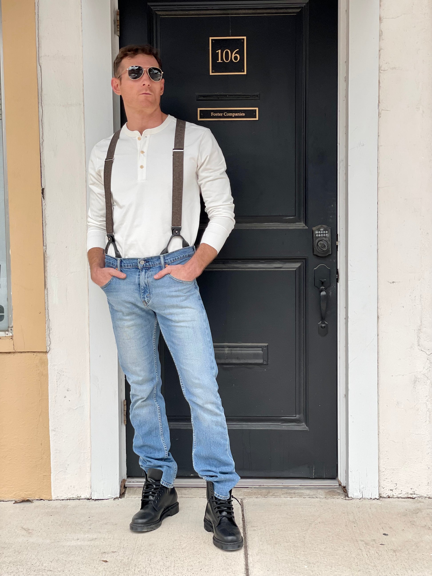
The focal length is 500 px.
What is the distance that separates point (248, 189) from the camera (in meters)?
2.67

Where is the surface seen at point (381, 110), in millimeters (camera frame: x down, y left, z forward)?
(-877, -817, 2490)

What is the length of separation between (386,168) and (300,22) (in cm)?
88

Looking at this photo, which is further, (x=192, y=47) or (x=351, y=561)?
(x=192, y=47)

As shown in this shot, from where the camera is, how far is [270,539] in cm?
223

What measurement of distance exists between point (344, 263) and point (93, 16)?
69.5 inches

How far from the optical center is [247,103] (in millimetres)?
2633

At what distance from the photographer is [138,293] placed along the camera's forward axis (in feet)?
7.17

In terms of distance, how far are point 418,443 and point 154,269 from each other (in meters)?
1.62

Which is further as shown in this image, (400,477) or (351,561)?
(400,477)

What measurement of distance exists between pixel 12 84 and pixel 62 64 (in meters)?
0.27

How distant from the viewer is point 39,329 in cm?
260

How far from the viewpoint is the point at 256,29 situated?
2.60 metres

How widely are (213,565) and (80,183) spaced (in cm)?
187

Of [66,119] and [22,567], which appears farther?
[66,119]

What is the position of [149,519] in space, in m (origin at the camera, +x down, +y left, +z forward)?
(1.06, 0.31, 2.31)

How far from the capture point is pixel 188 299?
2.18m

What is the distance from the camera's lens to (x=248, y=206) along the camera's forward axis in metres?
2.68

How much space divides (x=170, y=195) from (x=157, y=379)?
86cm

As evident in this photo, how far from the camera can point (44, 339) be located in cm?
260

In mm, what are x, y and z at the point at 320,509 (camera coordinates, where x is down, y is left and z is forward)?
(1092, -513, 2490)
